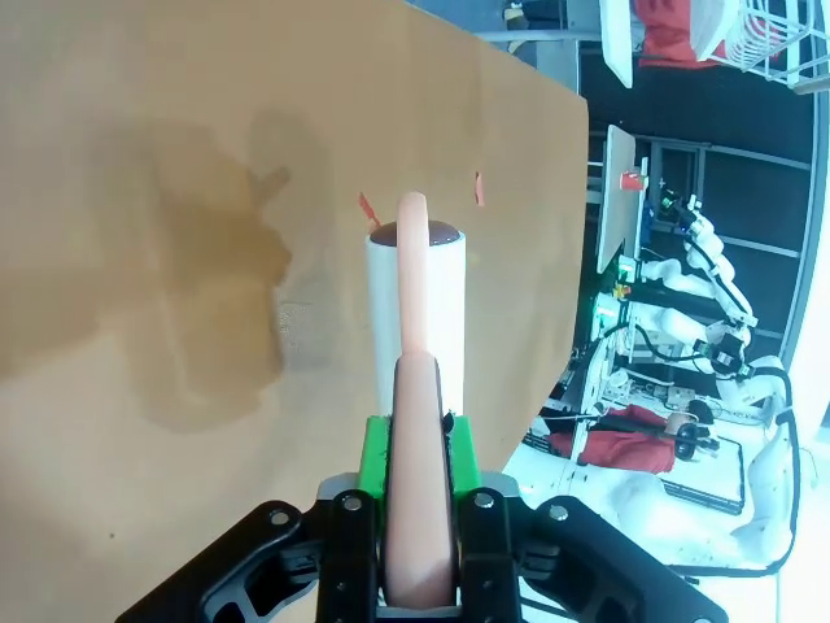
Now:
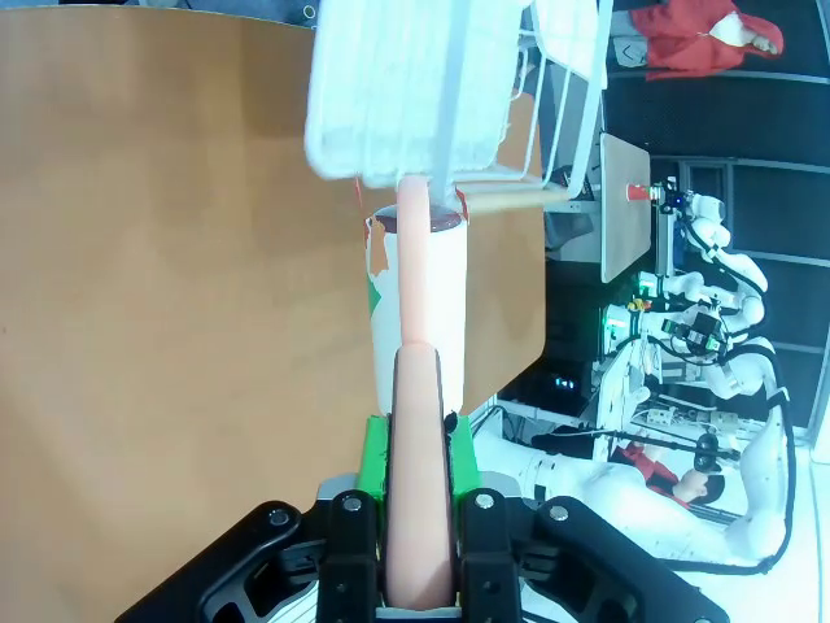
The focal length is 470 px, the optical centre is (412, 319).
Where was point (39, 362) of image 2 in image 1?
[171, 557]
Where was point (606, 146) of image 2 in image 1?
[612, 140]
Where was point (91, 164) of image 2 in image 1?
[221, 238]
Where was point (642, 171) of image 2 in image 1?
[630, 160]
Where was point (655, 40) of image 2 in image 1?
[654, 29]
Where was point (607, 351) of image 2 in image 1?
[594, 338]
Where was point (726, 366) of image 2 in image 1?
[742, 382]
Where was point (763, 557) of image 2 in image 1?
[772, 561]
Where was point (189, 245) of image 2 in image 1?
[345, 340]
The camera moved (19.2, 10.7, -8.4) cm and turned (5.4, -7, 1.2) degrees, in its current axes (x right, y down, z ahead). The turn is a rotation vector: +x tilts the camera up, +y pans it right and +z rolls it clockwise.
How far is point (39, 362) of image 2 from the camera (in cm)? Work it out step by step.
Same point in image 1: (171, 557)
Lens distortion: too large to triangulate
Depth: about 27.9 cm
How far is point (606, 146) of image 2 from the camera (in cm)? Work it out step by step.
Same point in image 1: (612, 140)
Lens distortion: too large to triangulate
Depth: about 163.8 cm
